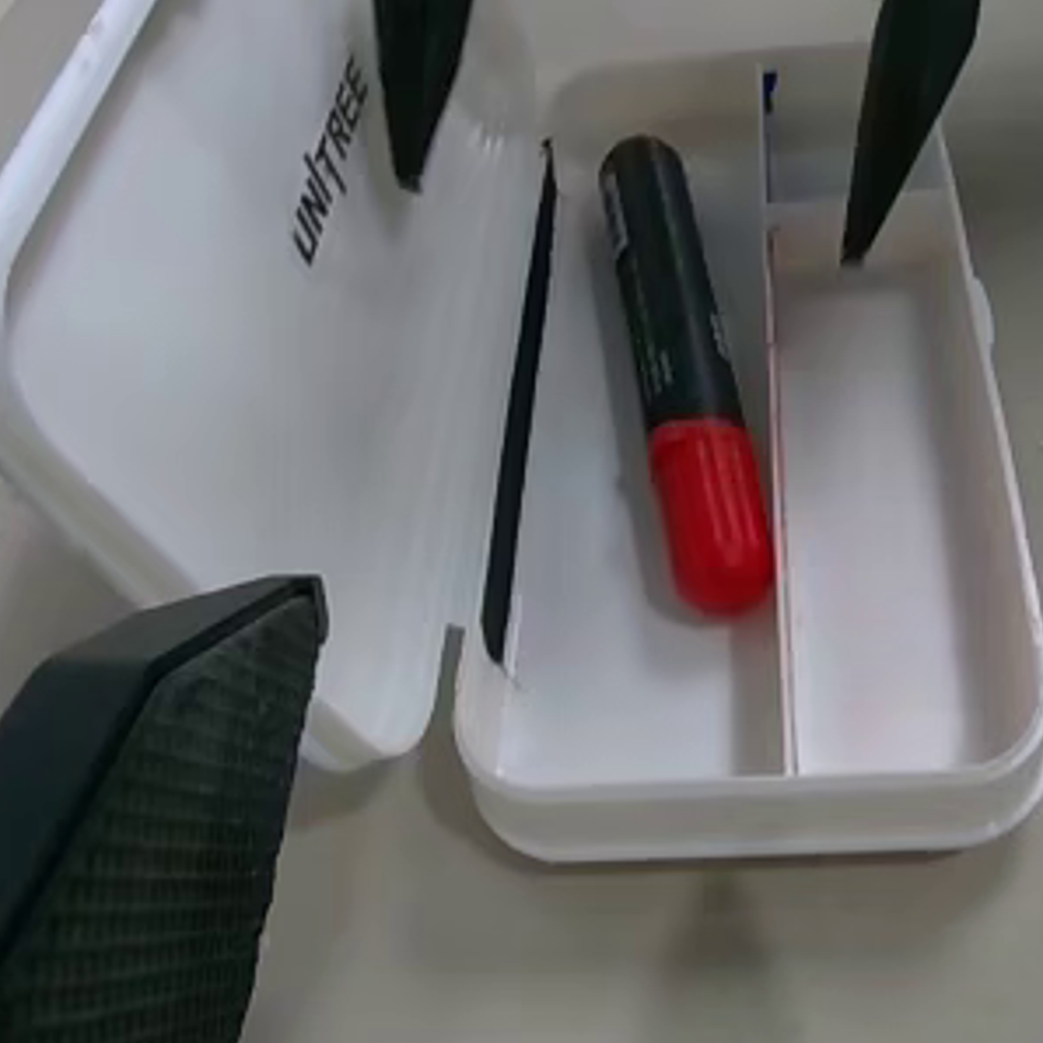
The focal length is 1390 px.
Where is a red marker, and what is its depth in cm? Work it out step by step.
Position in the image: (691, 407)
Endpoints: (640, 385), (729, 366)
Size in the image = √((729 - 640)² + (385 - 366)²) = 91 px
Real size ≈ 1.6 cm
Distance = focal length × real size / size in the image = 1390 × 1.6 / 91 = 24.4 cm
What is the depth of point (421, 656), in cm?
20.1
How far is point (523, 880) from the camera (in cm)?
20.1
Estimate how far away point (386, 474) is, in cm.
20.8
